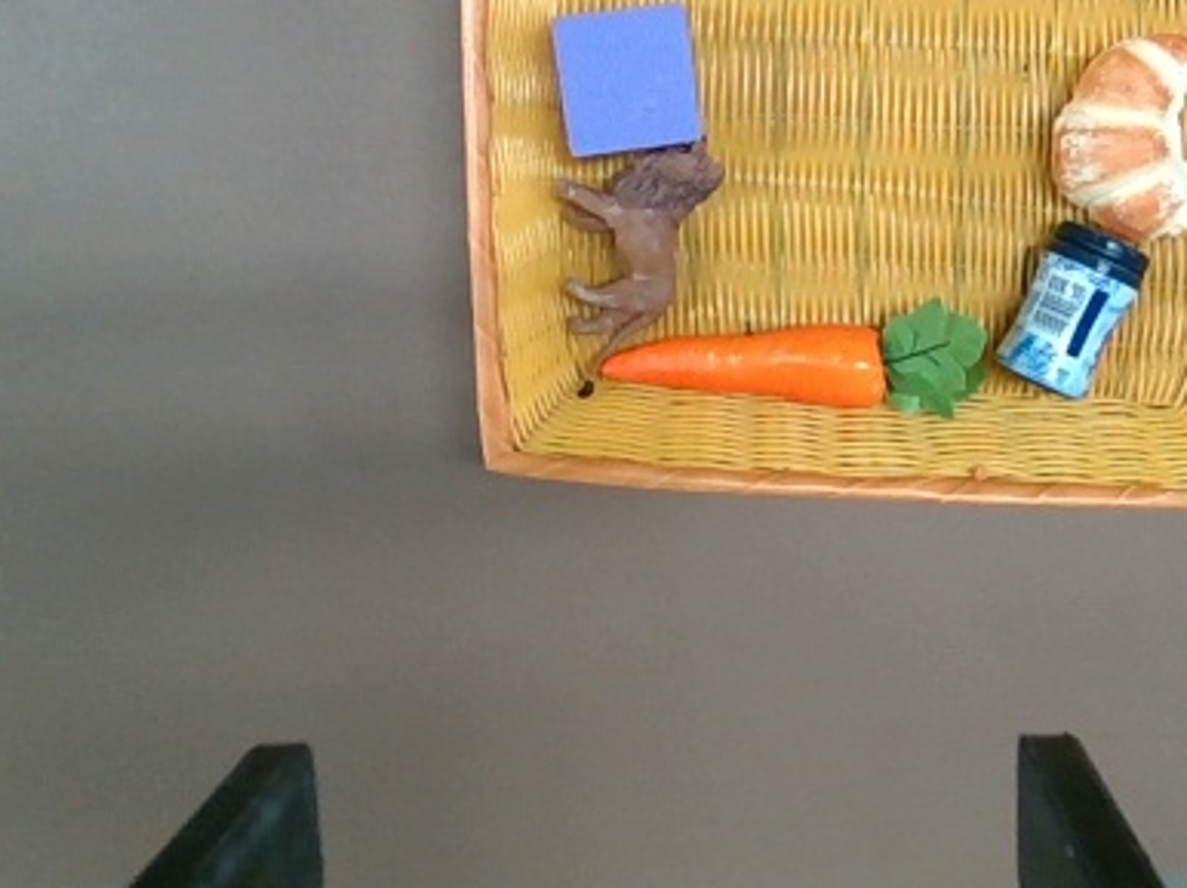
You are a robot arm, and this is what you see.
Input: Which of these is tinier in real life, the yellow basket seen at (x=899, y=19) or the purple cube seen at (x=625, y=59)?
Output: purple cube
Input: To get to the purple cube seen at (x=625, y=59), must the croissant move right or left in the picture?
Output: left
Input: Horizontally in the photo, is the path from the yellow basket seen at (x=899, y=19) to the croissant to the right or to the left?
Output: right
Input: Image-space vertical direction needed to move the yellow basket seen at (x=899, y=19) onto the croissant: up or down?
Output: down
